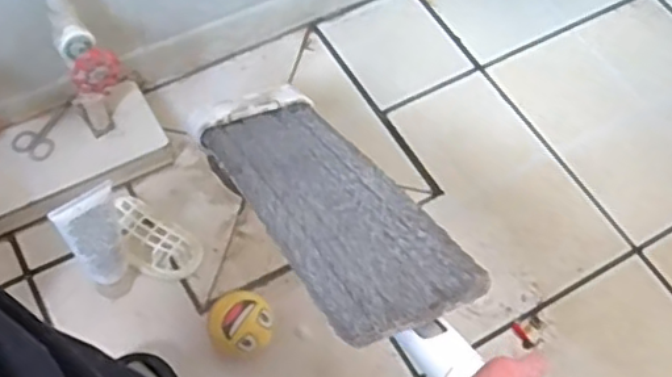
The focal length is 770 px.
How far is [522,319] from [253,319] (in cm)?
29.2

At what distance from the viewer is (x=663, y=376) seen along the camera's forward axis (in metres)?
0.798

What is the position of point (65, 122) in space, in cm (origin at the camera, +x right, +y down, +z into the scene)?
(-30.6, -7.4, 86.7)

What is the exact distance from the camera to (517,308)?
83.6cm

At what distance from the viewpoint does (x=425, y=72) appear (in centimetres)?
99.2

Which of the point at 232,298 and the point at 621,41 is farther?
the point at 621,41

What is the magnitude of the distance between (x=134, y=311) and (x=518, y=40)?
1.987 ft

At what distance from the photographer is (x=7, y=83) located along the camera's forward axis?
0.823 metres

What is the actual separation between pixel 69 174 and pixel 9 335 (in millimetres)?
508

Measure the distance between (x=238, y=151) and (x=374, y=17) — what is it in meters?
0.422

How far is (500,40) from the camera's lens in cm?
103.0

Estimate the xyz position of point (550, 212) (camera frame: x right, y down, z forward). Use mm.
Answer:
(249, 27, 897)

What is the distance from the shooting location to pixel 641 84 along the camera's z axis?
997 mm

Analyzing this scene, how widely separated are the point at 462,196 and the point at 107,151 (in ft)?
1.347

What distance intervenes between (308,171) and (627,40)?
597 millimetres

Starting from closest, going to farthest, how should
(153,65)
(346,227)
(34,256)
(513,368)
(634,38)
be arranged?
1. (513,368)
2. (346,227)
3. (34,256)
4. (153,65)
5. (634,38)

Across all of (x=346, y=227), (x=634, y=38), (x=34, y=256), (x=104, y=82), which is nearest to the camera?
(x=346, y=227)

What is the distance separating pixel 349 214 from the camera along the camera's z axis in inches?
23.38

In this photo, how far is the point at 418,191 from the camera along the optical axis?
901mm

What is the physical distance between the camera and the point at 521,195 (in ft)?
2.972

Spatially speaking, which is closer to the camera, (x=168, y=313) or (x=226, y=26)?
(x=168, y=313)

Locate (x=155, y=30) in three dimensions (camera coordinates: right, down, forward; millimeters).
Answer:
(-205, -180, 873)

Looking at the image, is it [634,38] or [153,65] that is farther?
[634,38]
